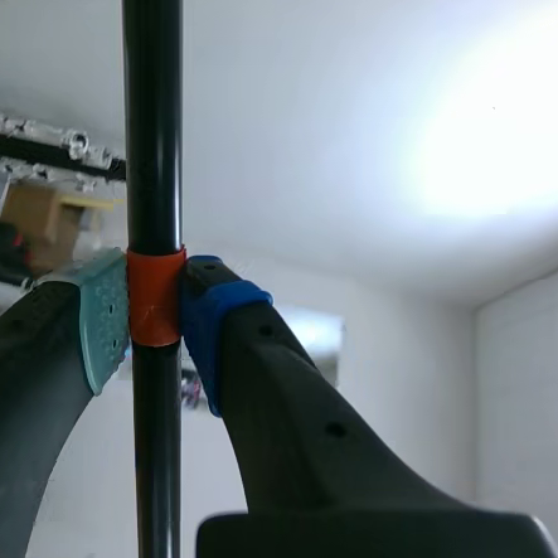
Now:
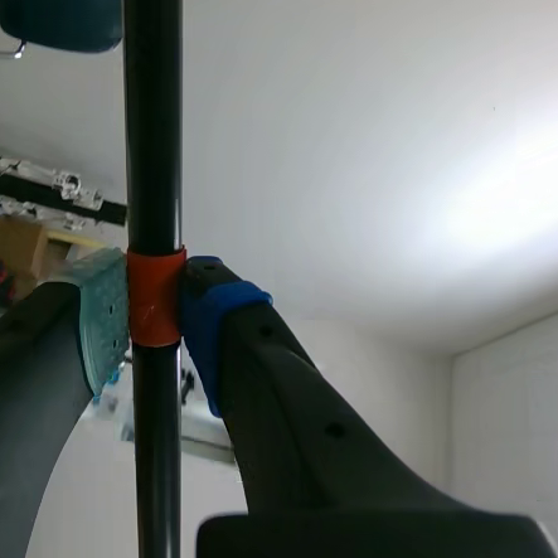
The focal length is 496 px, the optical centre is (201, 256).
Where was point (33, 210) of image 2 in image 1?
[43, 173]
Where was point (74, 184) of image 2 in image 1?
[82, 142]
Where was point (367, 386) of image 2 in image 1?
[387, 339]
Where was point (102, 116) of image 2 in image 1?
[106, 69]
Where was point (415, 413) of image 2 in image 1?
[437, 365]
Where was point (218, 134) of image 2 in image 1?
[225, 81]
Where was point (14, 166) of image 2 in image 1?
[20, 127]
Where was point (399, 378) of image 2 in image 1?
[421, 330]
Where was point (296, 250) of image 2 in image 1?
[311, 201]
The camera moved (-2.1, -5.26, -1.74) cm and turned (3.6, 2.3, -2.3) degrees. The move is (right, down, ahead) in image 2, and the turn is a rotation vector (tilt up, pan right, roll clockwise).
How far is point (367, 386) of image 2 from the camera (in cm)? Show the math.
Match in image 1: (387, 339)
Lens distortion: small
Corrected for the turn = (387, 339) rotated by (-3.6, -2.3, 2.3) degrees = (363, 377)
Disparity in y = 377 − 386 = -9 px, too small to triangulate
Depth ≈ 248.8 cm
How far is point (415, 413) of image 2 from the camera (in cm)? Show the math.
Match in image 1: (437, 365)
Lens distortion: small
Corrected for the turn = (437, 365) rotated by (-3.6, -2.3, 2.3) degrees = (412, 405)
Disparity in y = 405 − 413 = -8 px, too small to triangulate
Depth ≈ 246.7 cm
